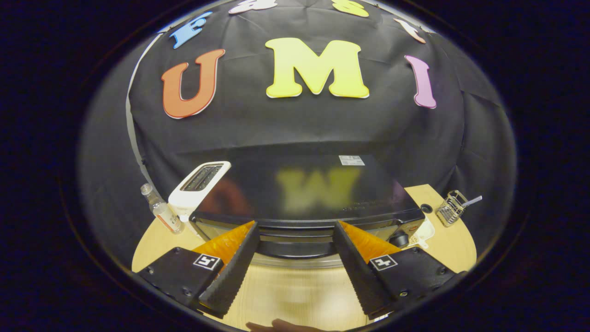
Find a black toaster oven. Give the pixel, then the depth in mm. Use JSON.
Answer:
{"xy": [313, 189], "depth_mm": 211}

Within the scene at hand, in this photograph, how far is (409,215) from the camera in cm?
14.3

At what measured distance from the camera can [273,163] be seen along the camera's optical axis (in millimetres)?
297

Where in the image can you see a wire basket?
(451, 207)

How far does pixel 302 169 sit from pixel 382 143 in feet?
1.264

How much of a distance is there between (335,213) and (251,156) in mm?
392

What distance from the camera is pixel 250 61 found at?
1.116 feet

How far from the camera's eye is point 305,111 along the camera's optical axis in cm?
43.5

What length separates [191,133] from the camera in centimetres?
42.3

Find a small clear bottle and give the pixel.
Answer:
(161, 212)

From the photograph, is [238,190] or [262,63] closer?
[238,190]

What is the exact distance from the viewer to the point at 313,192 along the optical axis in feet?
0.665

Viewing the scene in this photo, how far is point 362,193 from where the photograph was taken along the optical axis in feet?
0.636

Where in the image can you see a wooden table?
[295, 290]

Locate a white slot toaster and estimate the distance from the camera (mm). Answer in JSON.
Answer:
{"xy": [198, 189], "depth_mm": 270}

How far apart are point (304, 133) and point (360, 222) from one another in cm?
37.8

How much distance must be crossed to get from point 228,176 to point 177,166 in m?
0.443

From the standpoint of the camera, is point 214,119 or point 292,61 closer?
point 292,61

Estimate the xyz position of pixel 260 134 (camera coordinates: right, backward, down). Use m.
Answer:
(-0.126, -0.457, -0.126)

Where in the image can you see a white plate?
[424, 230]

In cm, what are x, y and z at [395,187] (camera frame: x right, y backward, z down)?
(15.5, -20.0, 3.6)

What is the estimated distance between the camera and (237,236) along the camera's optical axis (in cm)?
11.0

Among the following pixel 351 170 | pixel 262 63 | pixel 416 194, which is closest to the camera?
pixel 351 170
